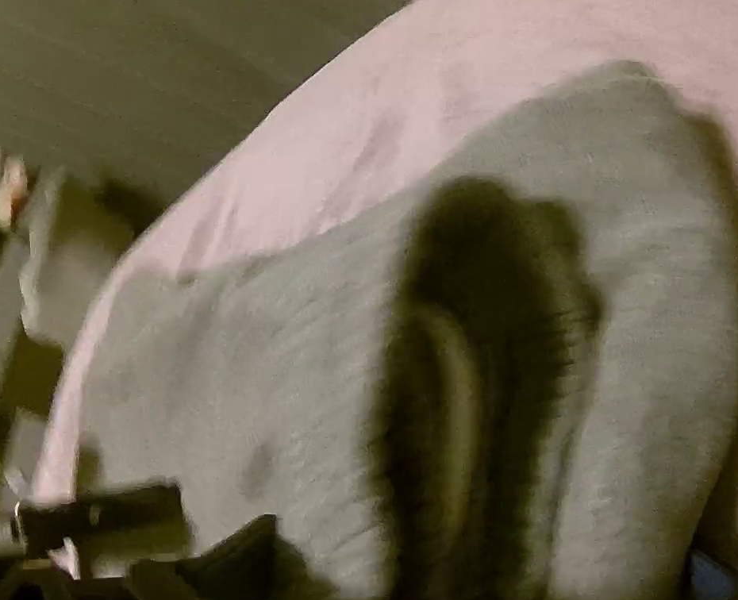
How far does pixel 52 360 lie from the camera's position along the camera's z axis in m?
1.581

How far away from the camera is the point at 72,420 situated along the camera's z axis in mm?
668

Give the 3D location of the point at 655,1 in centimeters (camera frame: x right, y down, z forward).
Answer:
(11.0, -12.9, 20.3)

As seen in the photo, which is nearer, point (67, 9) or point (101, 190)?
point (67, 9)

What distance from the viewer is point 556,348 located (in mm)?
133

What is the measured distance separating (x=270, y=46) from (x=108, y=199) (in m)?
0.896

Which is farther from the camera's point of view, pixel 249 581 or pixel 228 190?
pixel 228 190

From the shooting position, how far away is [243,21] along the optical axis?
3.965 feet

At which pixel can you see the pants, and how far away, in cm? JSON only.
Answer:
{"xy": [535, 340], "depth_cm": 13.6}

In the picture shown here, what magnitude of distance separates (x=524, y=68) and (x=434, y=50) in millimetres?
105

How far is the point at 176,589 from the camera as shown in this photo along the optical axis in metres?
0.079

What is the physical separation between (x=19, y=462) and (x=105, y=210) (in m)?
0.793

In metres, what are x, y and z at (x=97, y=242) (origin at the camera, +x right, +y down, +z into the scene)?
(-0.790, -0.189, 1.597)

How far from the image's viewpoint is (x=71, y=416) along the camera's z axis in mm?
682

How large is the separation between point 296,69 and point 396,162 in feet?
3.729

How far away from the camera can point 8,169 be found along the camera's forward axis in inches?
70.81

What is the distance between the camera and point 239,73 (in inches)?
52.78

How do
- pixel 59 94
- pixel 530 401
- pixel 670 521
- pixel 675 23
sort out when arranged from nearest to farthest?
pixel 670 521
pixel 530 401
pixel 675 23
pixel 59 94
